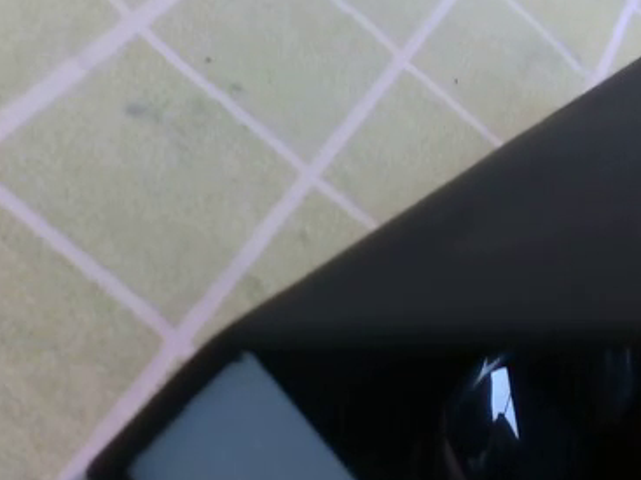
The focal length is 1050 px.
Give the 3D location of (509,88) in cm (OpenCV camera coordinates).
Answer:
(4.1, -3.3, 23.2)

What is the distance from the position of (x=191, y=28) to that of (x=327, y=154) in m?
0.032

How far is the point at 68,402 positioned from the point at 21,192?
0.105ft

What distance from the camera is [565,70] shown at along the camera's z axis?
24.9 cm

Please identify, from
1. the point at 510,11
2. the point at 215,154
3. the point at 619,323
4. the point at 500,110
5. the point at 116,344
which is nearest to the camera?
the point at 619,323

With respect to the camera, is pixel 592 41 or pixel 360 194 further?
pixel 592 41

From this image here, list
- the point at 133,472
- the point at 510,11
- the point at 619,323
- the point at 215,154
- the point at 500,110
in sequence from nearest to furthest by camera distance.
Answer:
1. the point at 619,323
2. the point at 133,472
3. the point at 215,154
4. the point at 500,110
5. the point at 510,11

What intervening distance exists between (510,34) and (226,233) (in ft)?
0.359

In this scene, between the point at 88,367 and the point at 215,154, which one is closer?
the point at 88,367

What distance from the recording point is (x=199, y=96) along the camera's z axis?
17.7cm

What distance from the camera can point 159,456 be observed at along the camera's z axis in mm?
115

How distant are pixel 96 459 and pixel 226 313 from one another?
1.40 inches

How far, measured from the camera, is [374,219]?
0.184 meters

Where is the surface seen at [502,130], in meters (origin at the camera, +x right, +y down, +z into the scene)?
(0.037, -0.023, 0.222)

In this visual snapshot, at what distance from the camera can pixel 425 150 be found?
7.99 inches

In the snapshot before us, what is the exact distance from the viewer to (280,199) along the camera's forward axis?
174 mm

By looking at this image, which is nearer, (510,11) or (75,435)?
(75,435)

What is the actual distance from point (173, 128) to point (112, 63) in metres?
0.014

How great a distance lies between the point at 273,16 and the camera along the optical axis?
0.200 metres

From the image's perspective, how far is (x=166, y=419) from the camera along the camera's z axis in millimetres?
112

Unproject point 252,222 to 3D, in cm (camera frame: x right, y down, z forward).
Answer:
(-1.1, -0.3, 16.8)

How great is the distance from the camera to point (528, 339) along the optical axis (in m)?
0.086

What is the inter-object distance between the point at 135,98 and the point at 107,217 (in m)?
0.025
